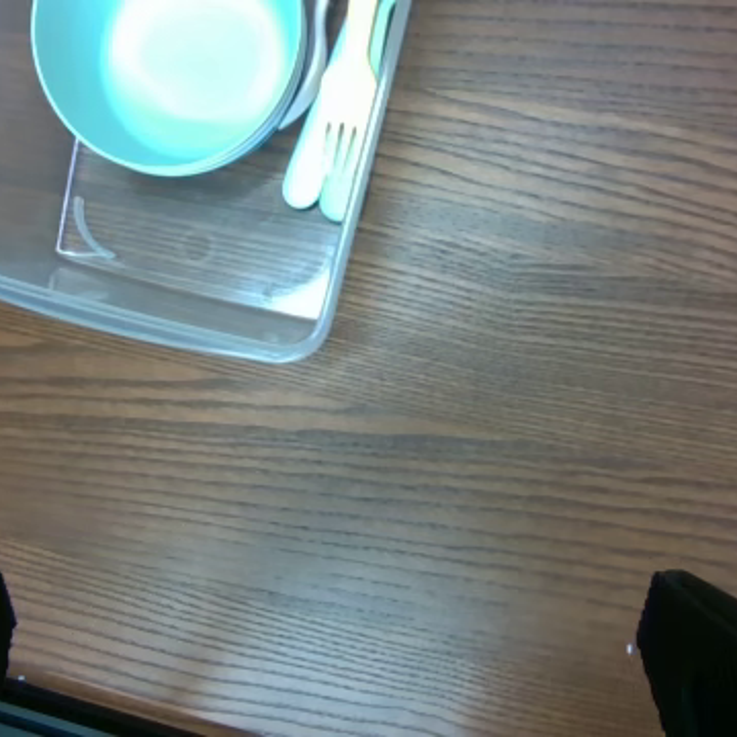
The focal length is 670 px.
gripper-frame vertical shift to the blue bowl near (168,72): Up by 67 mm
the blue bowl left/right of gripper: Left
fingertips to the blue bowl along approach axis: 290 mm
